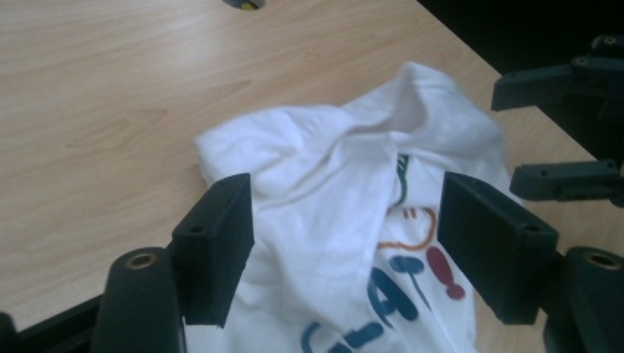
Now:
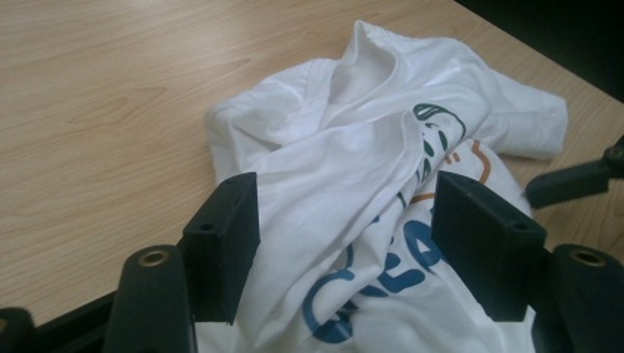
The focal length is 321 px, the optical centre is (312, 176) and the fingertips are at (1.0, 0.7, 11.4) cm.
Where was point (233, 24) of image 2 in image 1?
[234, 38]
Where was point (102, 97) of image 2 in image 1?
[102, 118]
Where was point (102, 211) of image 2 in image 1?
[109, 246]
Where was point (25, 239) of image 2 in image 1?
[32, 276]
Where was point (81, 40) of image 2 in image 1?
[76, 48]
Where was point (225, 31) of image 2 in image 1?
[227, 46]
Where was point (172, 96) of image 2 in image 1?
[174, 120]
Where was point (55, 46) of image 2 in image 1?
[48, 54]
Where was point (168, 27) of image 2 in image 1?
[168, 37]
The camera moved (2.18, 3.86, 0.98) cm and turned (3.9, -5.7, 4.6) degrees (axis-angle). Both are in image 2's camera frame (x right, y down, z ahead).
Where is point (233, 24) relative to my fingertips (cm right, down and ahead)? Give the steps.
Match in image 1: (234, 38)
Lens distortion: small
Corrected for the turn = (234, 38) rotated by (-3.9, 5.7, -4.6) degrees = (259, 71)
Disparity in y = 71 - 24 = 47 px
Pixels from centre = 71 - 176 = -105 px
Depth = (focal length * move down - pixels from centre * move ahead) / disparity = (321 * 3.86 - (-105) * 0.98) / 47 = (1239.06 - (-102.9)) / 47 = 1341.96 / 47 = 28.6 cm
Right of the camera ~ -7.1 cm
Down from the camera ~ -13.7 cm
From the fingertips = (right, down, depth) - fingertips = (-7.1, -13.7, 28.6) - (1.0, 0.7, 11.4) = (-8.1, -14.4, 17.2) cm
If I closed now, would that point be between the fingertips? no
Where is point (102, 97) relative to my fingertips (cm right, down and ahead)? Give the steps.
Match in image 1: (102, 118)
Lens distortion: small
Corrected for the turn = (102, 118) rotated by (-3.9, 5.7, -4.6) degrees = (144, 158)
Disparity in y = 158 - 97 = 61 px
Pixels from centre = 158 - 176 = -18 px
Depth = (focal length * move down - pixels from centre * move ahead) / disparity = (321 * 3.86 - (-18) * 0.98) / 61 = (1239.06 - (-17.64)) / 61 = 1256.7 / 61 = 20.6 cm
Right of the camera ~ -13.6 cm
Down from the camera ~ -5.2 cm
From the fingertips = (right, down, depth) - fingertips = (-13.6, -5.2, 20.6) - (1.0, 0.7, 11.4) = (-14.6, -5.9, 9.2) cm
If I closed now, would that point be between the fingertips? no
